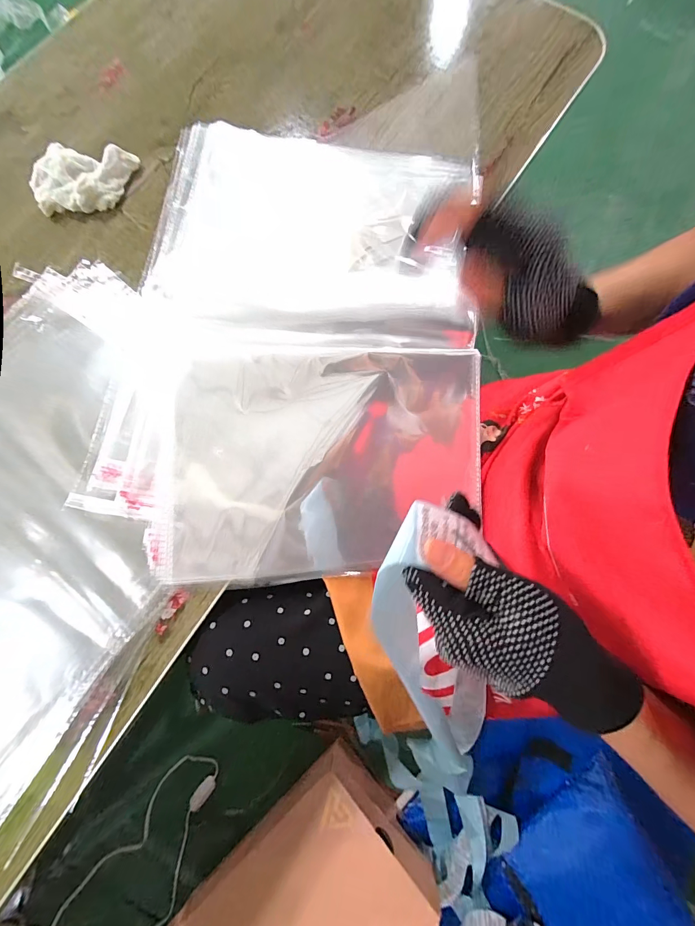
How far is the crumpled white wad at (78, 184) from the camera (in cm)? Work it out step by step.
Endpoints: (32, 168), (140, 168)
Actual size ≈ 11.8 cm
Size in pixels = 140 − 32 = 108 px
Focal length ≈ 360 px
Distance from the camera = focal length × actual size / size in pixels = 360 × 11.8 / 108 = 39.3 cm
